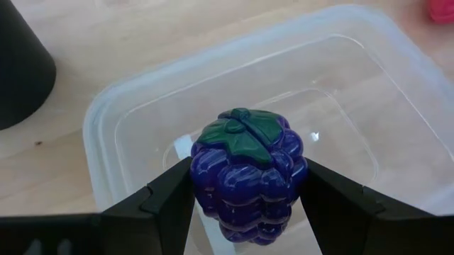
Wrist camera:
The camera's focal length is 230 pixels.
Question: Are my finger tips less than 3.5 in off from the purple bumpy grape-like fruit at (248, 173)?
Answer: Yes.

